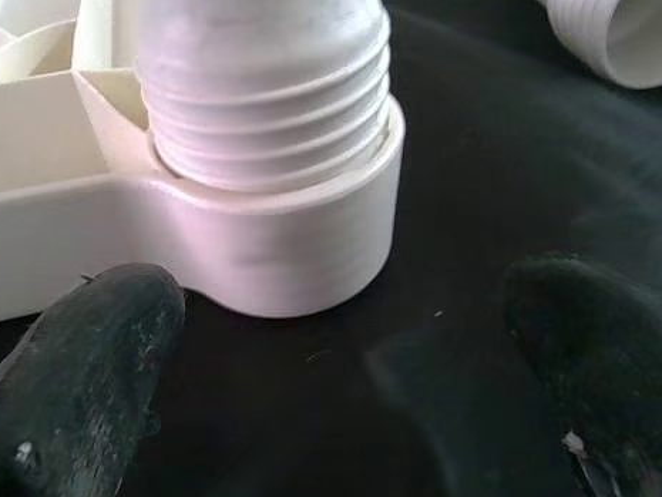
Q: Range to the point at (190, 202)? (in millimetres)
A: 105 millimeters.
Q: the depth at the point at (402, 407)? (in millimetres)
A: I'd estimate 121 millimeters.
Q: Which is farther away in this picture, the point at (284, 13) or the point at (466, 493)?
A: Farther: the point at (466, 493)
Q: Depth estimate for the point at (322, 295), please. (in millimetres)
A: 124 millimeters.
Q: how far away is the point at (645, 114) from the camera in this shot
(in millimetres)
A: It's roughly 182 millimeters from the lens.
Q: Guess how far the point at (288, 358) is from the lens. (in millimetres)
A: Looks like 128 millimeters.
